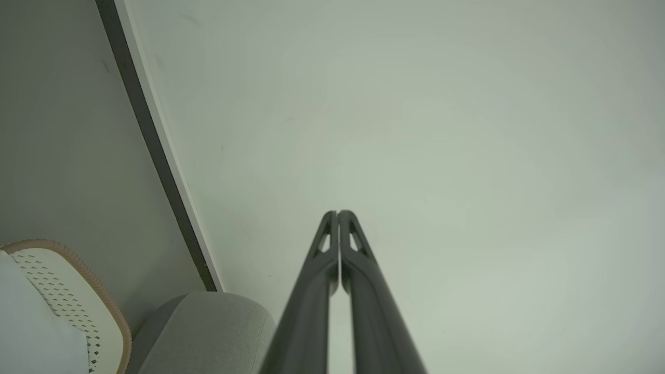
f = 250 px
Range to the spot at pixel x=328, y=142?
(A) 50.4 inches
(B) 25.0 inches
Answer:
(B) 25.0 inches
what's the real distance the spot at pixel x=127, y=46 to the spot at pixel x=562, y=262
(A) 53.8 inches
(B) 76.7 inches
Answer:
(A) 53.8 inches
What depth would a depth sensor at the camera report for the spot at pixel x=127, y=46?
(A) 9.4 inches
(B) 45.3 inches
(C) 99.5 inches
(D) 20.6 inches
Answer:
(D) 20.6 inches
